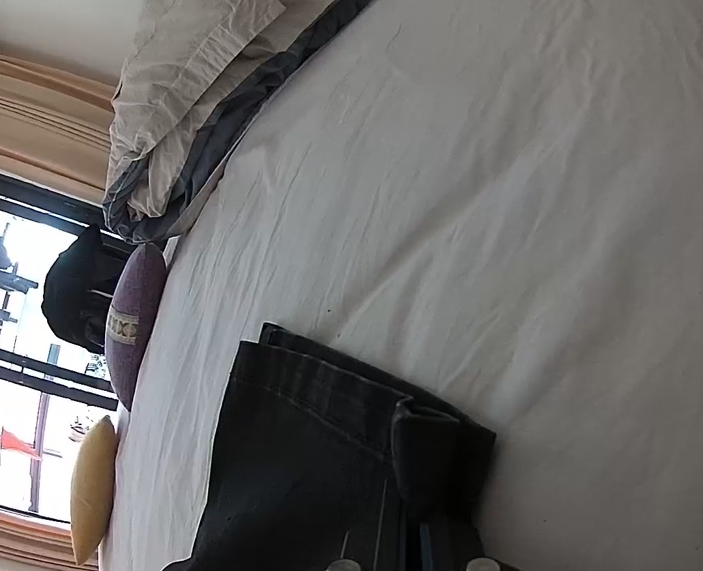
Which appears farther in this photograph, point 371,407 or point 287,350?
point 287,350

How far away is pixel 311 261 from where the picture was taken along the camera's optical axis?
0.274m

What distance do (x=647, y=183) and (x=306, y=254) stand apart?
21.6 centimetres

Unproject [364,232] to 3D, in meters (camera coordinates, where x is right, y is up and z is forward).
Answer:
(0.007, 0.029, 0.232)

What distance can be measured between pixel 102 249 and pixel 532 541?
105.95 inches

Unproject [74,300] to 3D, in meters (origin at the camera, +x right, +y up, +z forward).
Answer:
(-1.603, 0.011, 2.034)

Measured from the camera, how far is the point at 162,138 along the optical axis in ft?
3.136

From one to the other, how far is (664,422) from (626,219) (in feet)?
0.214

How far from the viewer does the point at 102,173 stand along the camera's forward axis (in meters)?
2.427

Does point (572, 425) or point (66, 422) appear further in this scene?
point (66, 422)

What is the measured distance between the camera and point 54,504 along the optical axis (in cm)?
244.6

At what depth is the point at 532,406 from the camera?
11.2 centimetres

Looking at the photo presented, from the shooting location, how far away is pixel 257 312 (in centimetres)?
32.2

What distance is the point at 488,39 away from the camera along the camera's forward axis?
22.9 cm

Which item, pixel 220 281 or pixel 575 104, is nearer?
pixel 575 104

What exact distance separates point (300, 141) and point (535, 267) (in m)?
0.381

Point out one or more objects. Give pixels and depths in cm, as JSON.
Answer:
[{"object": "white bed sheet", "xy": [531, 192], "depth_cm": 14.7}, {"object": "jeans", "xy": [306, 451], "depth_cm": 18.3}, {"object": "yellow cushion", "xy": [91, 492], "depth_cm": 96.7}, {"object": "purple cushion", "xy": [135, 321], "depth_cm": 109.0}]

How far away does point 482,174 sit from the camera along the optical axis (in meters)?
0.172
